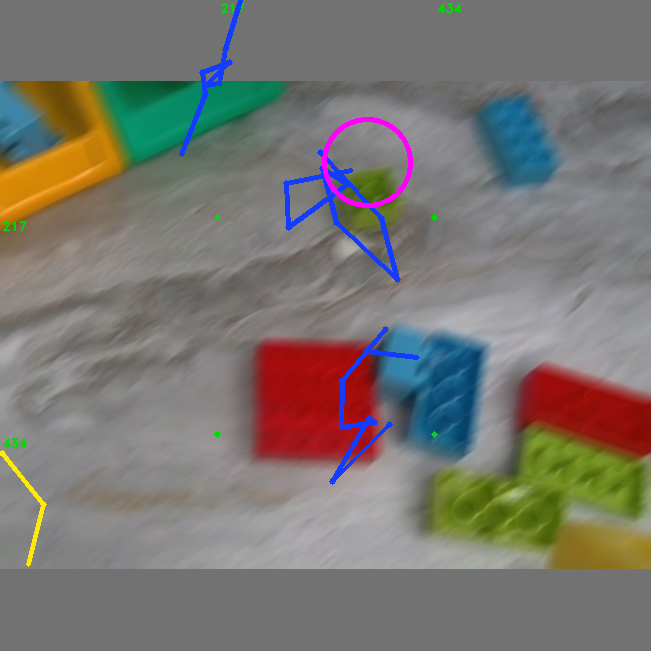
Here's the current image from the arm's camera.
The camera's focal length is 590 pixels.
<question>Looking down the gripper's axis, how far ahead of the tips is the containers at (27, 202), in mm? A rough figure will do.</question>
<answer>276 millimeters</answer>
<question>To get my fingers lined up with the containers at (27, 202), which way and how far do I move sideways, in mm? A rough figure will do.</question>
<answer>Left 137 millimeters</answer>
